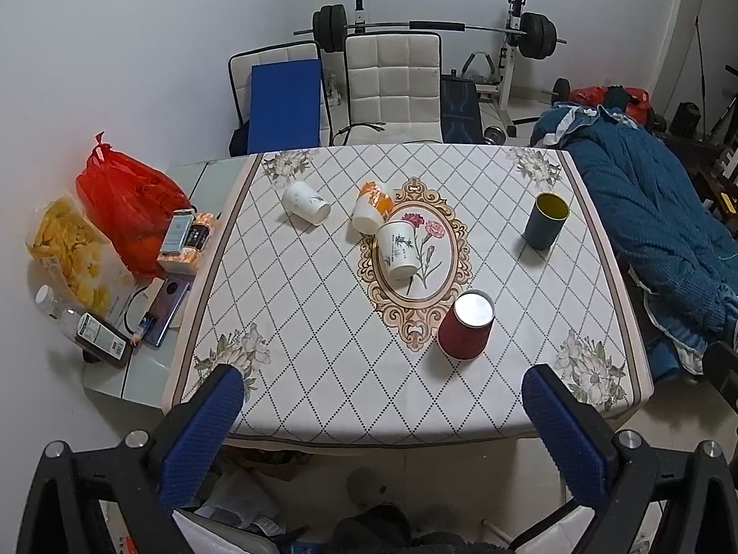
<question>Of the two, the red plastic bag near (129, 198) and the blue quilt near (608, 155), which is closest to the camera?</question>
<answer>red plastic bag</answer>
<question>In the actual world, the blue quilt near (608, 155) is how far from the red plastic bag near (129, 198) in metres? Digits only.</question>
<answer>1.936</answer>
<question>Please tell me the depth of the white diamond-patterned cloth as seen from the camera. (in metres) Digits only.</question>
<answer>0.523</answer>
